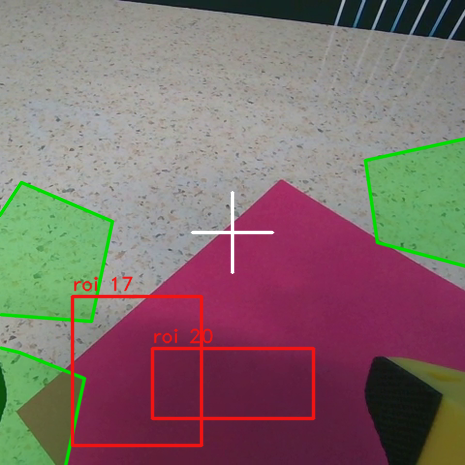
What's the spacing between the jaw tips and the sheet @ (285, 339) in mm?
about 98mm
